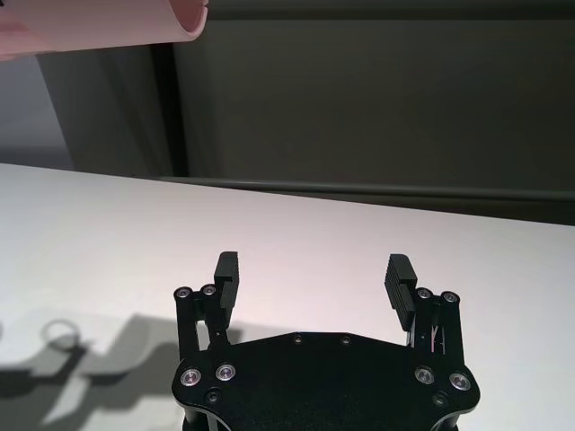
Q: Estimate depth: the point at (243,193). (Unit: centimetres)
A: 47.9 centimetres or so.
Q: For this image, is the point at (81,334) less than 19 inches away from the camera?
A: yes
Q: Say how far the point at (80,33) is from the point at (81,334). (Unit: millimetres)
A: My estimate is 234 millimetres.
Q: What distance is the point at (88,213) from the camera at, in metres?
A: It's roughly 0.435 metres from the lens.
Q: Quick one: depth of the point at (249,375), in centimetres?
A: The point at (249,375) sits about 10.3 centimetres away.
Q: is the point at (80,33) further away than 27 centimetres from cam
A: no
